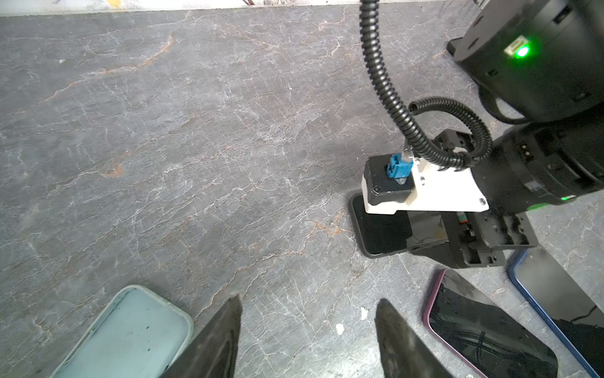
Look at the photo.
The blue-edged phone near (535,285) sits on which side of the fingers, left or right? right
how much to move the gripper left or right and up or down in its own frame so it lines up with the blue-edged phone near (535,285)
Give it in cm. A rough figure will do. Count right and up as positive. [28, -13]
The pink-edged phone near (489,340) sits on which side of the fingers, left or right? right
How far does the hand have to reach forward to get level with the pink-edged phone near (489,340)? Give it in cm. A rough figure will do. 7
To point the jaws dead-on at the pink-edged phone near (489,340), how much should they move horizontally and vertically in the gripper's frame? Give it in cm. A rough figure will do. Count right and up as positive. [20, -15]
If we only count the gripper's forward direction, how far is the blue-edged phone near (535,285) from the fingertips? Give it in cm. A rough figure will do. 12
